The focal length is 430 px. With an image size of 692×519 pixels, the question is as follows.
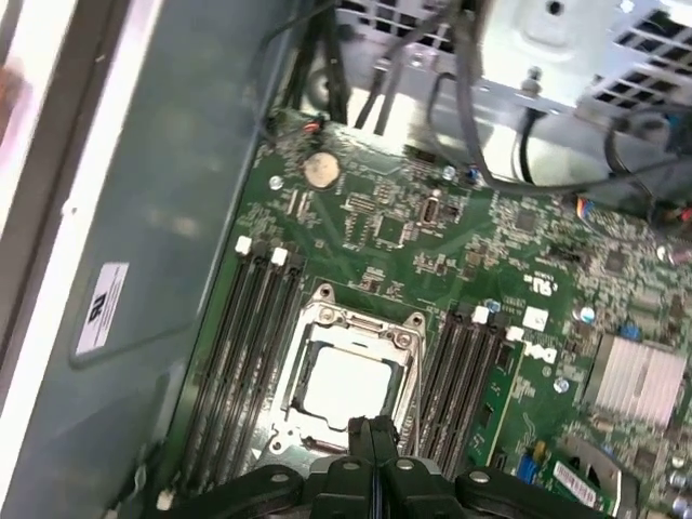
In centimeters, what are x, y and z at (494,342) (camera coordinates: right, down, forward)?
(8.6, 4.4, 24.3)

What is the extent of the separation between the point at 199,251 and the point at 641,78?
24.7cm

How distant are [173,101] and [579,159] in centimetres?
23.6

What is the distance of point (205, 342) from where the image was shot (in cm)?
24.8

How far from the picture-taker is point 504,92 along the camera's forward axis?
0.175m

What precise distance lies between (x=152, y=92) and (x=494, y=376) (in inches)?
8.34

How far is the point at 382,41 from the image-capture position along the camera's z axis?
0.871 feet

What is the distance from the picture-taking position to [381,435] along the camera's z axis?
0.423 ft

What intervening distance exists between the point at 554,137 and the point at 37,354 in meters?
0.278

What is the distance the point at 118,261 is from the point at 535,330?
0.220 meters

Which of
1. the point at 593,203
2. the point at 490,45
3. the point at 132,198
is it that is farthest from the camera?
the point at 593,203

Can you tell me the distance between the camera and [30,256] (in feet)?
0.323

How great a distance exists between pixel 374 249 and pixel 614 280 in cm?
14.3

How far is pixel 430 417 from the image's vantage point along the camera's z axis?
246mm

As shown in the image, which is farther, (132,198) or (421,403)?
(421,403)

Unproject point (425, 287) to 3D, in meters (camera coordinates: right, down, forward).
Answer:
(0.047, 0.013, 0.250)

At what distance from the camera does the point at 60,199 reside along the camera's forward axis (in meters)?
0.099

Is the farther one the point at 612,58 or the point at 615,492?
the point at 612,58

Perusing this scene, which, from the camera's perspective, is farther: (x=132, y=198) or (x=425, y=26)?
(x=425, y=26)

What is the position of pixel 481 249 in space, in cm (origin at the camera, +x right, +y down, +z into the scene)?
(8.0, -0.9, 25.0)

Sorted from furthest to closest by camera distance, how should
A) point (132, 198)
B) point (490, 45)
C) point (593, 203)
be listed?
point (593, 203)
point (490, 45)
point (132, 198)

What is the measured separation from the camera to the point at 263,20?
204 millimetres

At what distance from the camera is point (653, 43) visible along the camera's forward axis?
197mm
